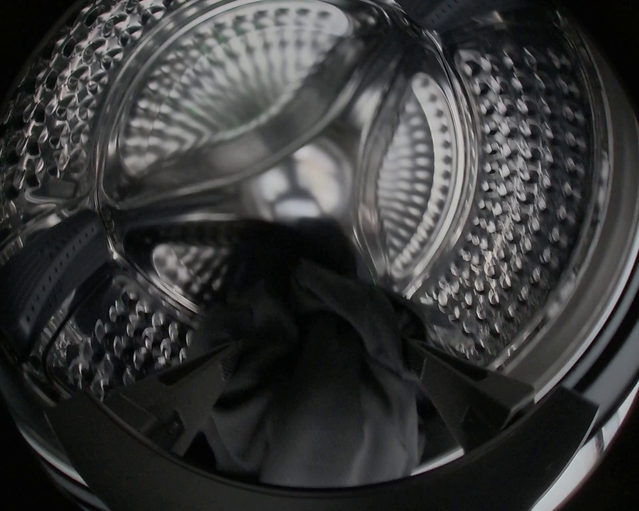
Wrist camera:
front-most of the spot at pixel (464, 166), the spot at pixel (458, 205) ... The spot at pixel (464, 166)
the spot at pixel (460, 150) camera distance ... 17.4 cm
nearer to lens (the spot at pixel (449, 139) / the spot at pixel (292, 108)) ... The spot at pixel (292, 108)
